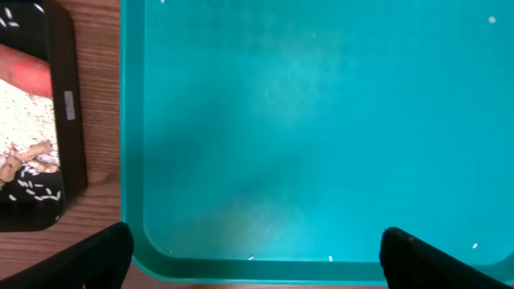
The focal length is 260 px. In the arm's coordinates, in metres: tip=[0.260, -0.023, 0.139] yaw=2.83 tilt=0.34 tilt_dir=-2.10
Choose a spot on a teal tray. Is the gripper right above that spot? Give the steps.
Teal tray: at (318, 116)
Where the gripper would land: (244, 162)
Gap right in the image ~ 0.067 m
Gap up in the image ~ 0.043 m
Image right, in the arm's axes = (cos(yaw), sin(yaw)) = (cos(2.83), sin(2.83)) = (-0.952, 0.307)
Image up, in the arm's axes = (-sin(yaw), cos(yaw)) = (-0.307, -0.952)
Move = gap right * image right + gap up * image up = 0.067 * (-0.952, 0.307) + 0.043 * (-0.307, -0.952) = (-0.077, -0.020) m
Target = tip + move = (0.260, -0.023) + (-0.077, -0.020) = (0.183, -0.043) m
Distance to move = sqrt((-0.077)**2 + (-0.020)**2) = 0.080 m
Lined up (within 0.02 m)? 0.080 >= 0.02, so no
